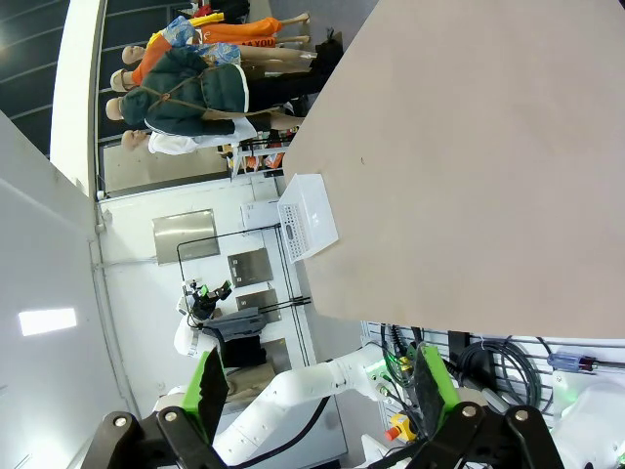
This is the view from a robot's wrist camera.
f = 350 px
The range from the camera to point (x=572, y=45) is 25.6 centimetres.
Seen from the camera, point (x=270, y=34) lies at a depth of 258.7 centimetres.
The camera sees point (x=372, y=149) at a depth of 69.2 centimetres.
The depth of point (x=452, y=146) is 47.9 centimetres.
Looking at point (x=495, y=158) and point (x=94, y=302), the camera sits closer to point (x=495, y=158).
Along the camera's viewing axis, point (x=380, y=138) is 65.5 centimetres out.
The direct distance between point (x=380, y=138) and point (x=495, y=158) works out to 28.4 centimetres.
